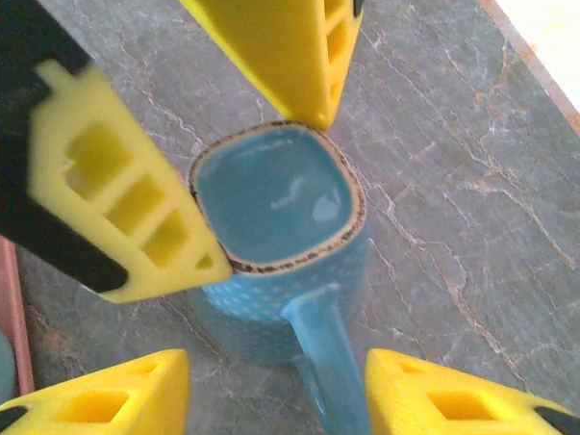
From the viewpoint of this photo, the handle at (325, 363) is 11.6 centimeters away.
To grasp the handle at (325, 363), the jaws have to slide right.
